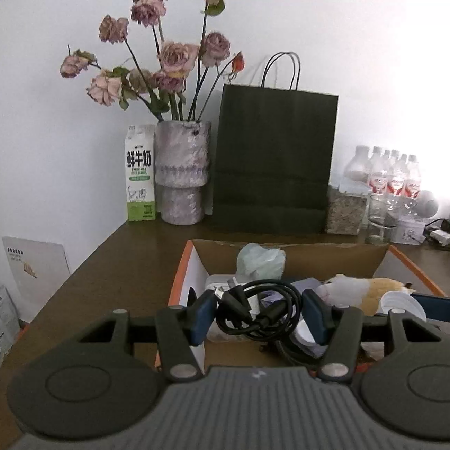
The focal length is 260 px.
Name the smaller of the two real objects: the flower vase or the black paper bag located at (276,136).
The flower vase.

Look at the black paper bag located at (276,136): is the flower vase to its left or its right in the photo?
Left.

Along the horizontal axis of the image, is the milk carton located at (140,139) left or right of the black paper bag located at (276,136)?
Left.

